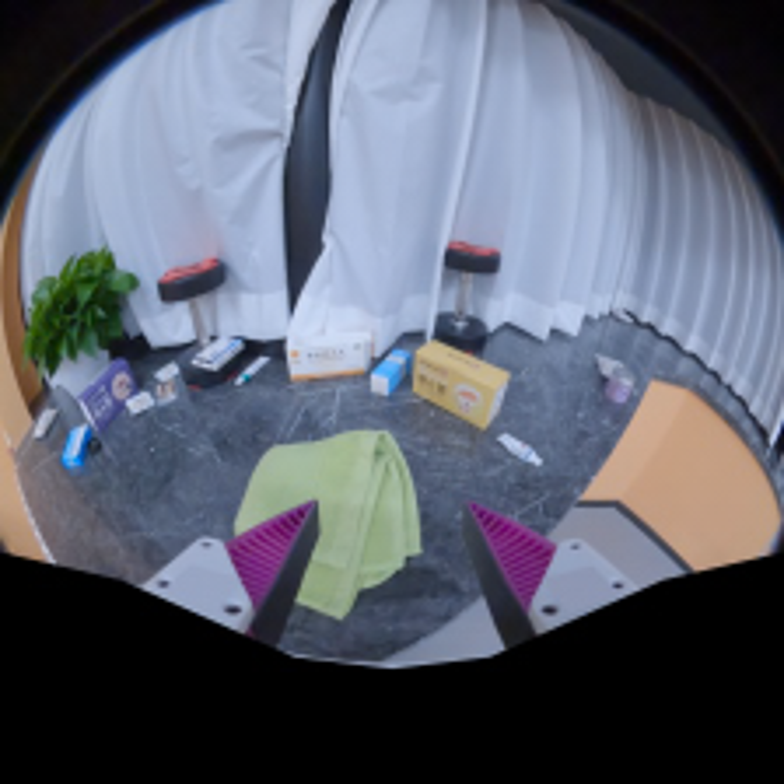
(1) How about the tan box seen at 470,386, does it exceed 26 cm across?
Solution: No
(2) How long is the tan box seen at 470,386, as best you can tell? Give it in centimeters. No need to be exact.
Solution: The length of the tan box seen at 470,386 is about 17 cm.
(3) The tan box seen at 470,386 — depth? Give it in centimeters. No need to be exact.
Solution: In camera coordinates, the tan box seen at 470,386 has a depth of 52 cm.
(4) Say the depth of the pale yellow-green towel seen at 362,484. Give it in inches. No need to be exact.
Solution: Along the camera's viewing axis, the pale yellow-green towel seen at 362,484 is 14 in out.
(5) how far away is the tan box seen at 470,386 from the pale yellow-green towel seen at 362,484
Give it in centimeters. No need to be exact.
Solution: A straight line from the pale yellow-green towel seen at 362,484 to the tan box seen at 470,386 would be 27 cm long.
